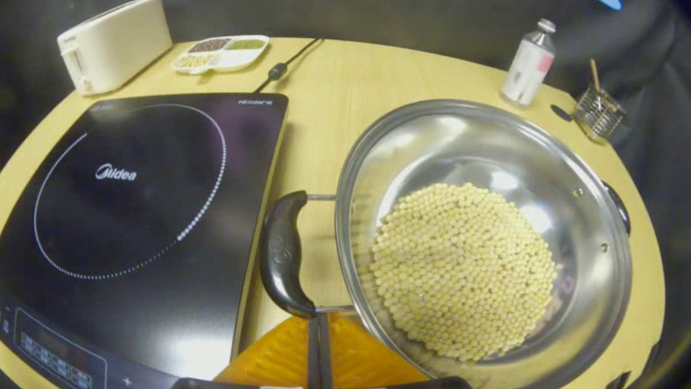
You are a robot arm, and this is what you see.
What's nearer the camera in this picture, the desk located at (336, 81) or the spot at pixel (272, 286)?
The spot at pixel (272, 286).
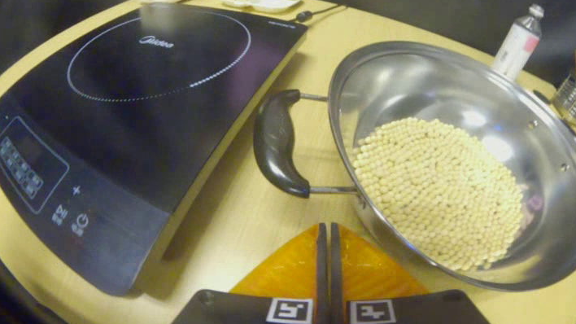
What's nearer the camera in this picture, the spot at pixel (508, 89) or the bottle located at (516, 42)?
The spot at pixel (508, 89).
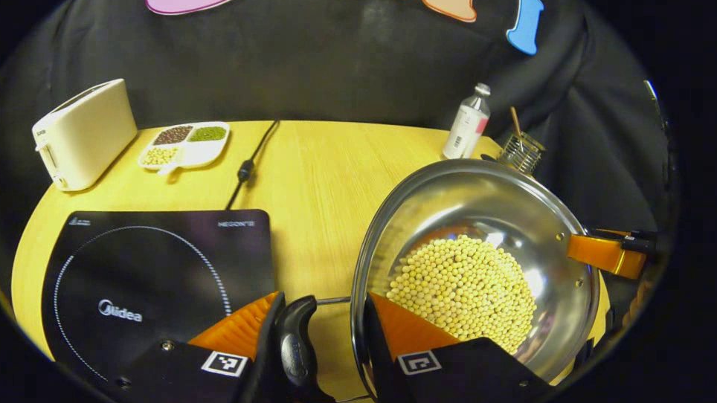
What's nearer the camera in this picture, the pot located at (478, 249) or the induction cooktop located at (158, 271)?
The induction cooktop.
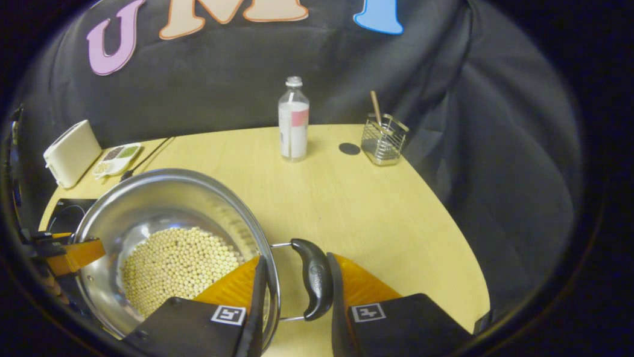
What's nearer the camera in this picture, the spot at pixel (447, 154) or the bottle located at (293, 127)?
The bottle located at (293, 127).
